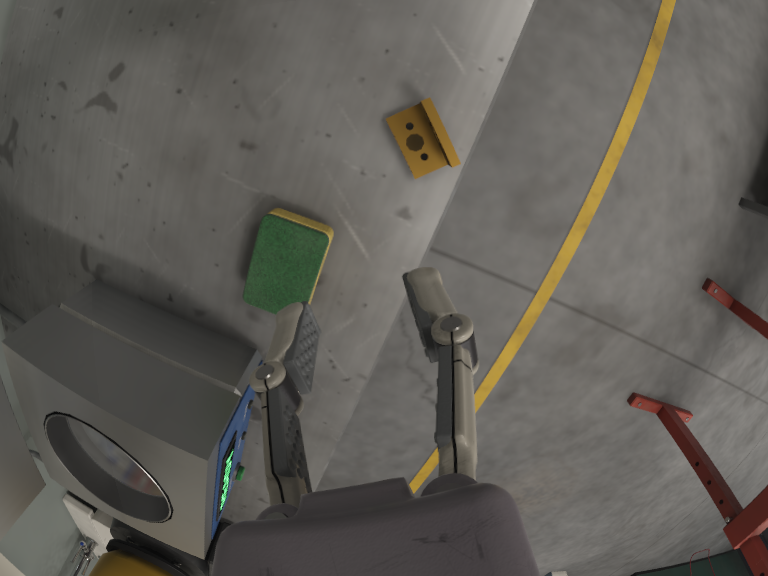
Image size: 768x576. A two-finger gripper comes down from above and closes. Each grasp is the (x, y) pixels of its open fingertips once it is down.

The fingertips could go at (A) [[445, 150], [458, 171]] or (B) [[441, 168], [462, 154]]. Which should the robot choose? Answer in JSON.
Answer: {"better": "B", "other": "finger_hits_object"}

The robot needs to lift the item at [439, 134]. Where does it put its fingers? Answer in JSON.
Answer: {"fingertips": [[421, 139], [453, 125]]}

